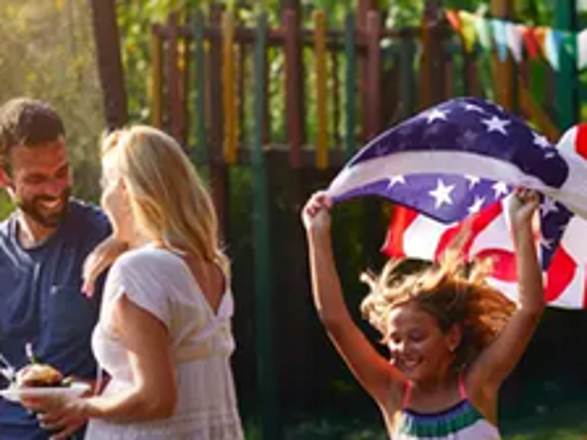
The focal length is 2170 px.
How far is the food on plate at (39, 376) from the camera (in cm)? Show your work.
Edges: (14, 376), (64, 376)
Real span ≈ 11.5 cm
Apparent span = 64 - 14 = 50 px
Depth = focal length × real span / apparent span = 2170 × 11.5 / 50 = 499.1 cm
